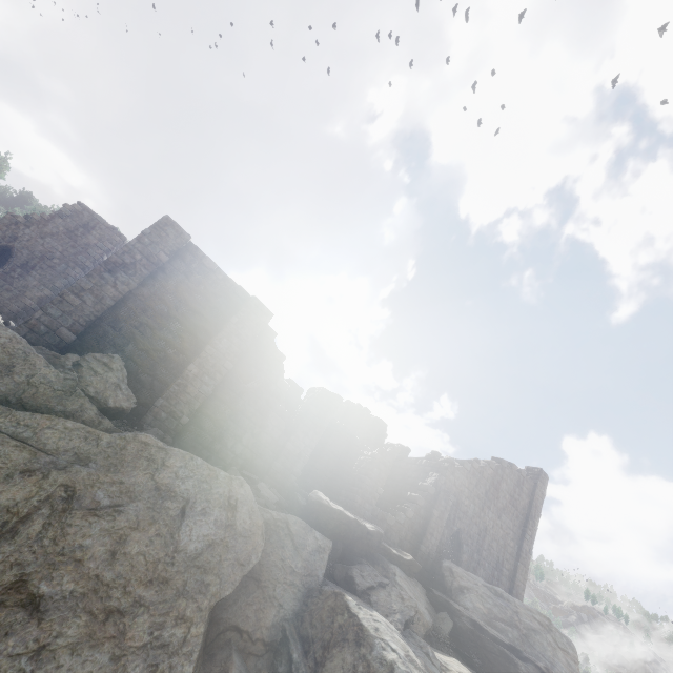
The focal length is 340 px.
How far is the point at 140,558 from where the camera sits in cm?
712

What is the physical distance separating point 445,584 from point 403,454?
859cm

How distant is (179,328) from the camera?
13453 millimetres

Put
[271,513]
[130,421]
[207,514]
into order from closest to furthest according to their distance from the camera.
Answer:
[207,514] < [271,513] < [130,421]

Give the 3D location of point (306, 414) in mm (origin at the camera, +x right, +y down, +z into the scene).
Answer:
(-1396, 3649, 15672)

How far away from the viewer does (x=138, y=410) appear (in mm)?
12258

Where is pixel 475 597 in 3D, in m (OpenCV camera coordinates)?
(6.64, 12.46, 16.05)

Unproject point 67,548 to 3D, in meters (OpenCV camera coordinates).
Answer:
(-5.26, 4.14, 6.58)

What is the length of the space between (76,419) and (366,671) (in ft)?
30.0

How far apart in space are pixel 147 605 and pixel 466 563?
19848 mm

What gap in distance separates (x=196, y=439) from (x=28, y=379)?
19.1ft

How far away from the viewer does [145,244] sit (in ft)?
43.0

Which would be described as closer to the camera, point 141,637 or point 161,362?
point 141,637

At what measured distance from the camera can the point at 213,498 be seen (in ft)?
28.7

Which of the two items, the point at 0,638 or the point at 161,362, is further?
the point at 161,362

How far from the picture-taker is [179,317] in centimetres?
1353

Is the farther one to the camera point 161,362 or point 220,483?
point 161,362

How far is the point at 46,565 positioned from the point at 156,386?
6985 millimetres

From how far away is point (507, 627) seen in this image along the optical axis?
599 inches

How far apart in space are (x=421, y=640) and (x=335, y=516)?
4096 millimetres

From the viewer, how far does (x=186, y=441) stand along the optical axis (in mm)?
12977

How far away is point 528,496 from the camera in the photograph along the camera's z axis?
82.2 ft

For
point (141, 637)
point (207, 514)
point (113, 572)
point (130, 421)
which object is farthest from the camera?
point (130, 421)
